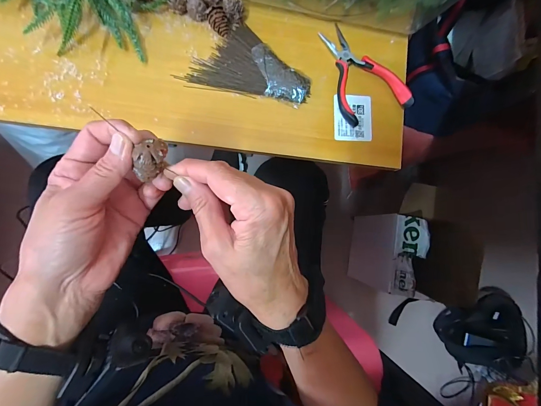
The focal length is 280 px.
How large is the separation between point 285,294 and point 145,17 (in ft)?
1.160

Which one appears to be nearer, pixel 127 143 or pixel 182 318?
pixel 127 143

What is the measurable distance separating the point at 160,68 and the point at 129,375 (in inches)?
12.89

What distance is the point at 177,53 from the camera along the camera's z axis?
0.331m

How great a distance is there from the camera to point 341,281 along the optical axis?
2.749ft

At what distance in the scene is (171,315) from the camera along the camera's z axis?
0.358 m

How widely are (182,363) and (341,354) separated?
15.1 centimetres

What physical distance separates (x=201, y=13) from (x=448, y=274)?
947 mm

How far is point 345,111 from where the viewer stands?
0.341m

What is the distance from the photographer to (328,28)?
13.95 inches

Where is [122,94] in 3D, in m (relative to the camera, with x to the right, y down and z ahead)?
(-0.171, -0.125, 0.319)

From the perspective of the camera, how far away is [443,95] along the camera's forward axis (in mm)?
516

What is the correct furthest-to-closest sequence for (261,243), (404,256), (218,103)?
(404,256) → (218,103) → (261,243)

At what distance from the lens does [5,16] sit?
1.026ft

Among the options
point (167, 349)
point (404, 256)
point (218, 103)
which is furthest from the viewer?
point (404, 256)

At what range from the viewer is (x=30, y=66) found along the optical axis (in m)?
0.310

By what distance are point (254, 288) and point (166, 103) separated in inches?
9.88

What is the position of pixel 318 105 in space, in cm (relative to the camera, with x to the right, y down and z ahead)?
(6.1, -12.3, 35.0)

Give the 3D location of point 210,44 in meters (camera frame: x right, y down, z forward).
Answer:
(-0.073, -0.192, 0.335)

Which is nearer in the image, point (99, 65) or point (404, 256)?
point (99, 65)

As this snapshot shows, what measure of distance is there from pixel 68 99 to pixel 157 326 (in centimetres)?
28.4

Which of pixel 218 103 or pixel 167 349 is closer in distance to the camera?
pixel 167 349

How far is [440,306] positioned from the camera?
86.5cm
